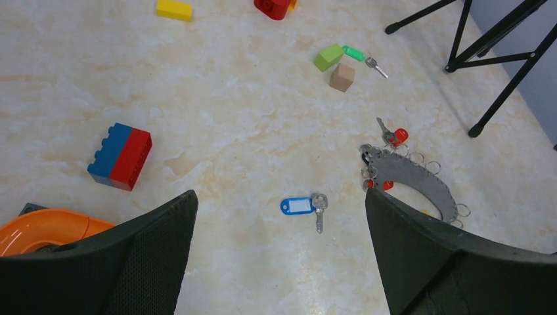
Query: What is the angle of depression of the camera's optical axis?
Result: 60°
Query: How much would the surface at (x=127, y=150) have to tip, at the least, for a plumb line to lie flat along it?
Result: 88°
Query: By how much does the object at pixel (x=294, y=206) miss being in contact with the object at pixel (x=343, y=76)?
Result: 20.2 cm
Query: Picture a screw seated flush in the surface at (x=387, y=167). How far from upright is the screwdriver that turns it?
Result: 3°
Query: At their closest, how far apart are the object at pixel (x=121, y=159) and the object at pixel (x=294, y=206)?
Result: 17.0 cm
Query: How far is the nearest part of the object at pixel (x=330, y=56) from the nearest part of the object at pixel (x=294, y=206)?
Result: 22.9 cm
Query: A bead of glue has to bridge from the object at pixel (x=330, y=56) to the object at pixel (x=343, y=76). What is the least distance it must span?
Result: 1.1 cm
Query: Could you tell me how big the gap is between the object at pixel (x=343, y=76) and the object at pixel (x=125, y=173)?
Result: 29.4 cm
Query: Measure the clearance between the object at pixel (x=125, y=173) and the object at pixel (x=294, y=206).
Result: 17.0 cm
